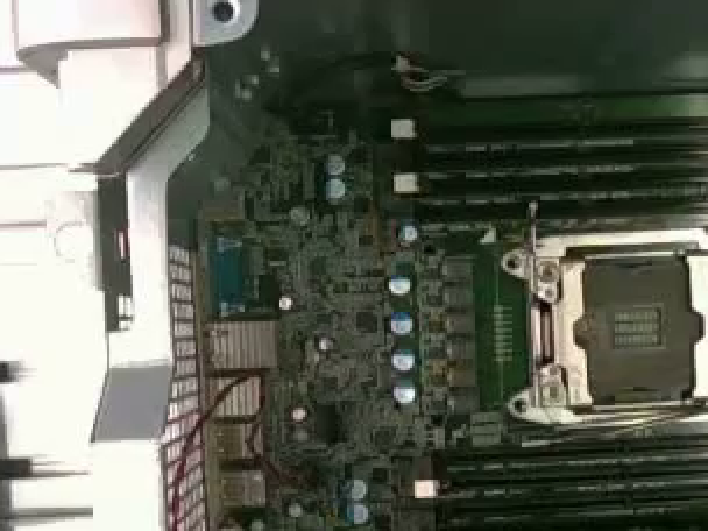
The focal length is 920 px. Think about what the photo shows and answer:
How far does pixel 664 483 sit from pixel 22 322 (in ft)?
0.873

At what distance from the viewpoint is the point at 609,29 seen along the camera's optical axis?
0.278m

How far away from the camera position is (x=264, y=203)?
361 mm

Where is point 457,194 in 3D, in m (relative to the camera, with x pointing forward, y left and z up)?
(0.355, -0.040, 0.027)

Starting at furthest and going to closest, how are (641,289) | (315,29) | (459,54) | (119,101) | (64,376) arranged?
(64,376), (641,289), (459,54), (315,29), (119,101)

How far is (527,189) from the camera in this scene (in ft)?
1.165

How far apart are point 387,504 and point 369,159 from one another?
13.3 centimetres

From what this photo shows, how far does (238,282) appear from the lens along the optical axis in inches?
14.02

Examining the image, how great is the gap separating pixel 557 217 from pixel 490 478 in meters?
0.104

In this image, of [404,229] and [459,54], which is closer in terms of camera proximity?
[459,54]

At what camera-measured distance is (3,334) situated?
0.383 m

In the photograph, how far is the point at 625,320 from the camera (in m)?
0.349

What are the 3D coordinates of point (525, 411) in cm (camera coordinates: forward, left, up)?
(34.9, -6.7, -5.6)

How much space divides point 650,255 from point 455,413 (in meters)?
0.098

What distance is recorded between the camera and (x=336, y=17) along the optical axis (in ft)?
0.778

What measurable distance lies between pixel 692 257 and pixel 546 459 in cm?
9.7

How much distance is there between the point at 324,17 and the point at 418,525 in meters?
0.199

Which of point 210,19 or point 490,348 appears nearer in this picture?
point 210,19

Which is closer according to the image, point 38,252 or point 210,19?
point 210,19

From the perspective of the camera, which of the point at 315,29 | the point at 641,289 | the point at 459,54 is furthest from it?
the point at 641,289

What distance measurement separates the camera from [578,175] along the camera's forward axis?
354mm

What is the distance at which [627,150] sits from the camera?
13.93 inches

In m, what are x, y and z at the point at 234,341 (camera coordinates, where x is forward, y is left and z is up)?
(0.329, 0.042, -0.027)
